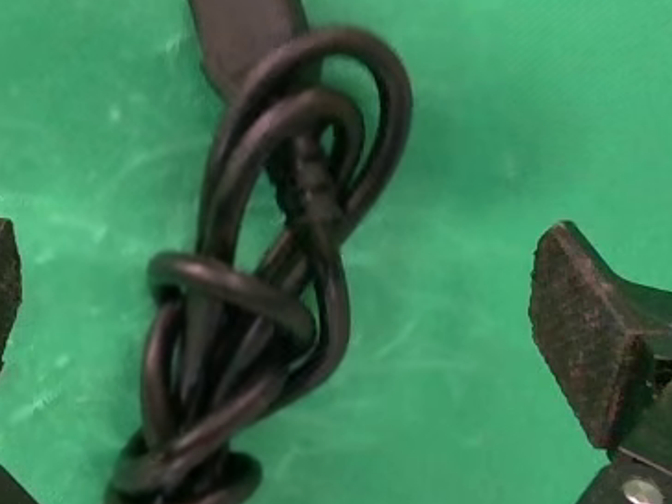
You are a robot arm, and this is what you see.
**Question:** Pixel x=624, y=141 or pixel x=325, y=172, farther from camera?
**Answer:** Pixel x=624, y=141.

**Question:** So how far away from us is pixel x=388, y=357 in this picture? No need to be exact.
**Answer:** 11in.

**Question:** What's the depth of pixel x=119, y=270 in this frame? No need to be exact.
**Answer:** 10in.

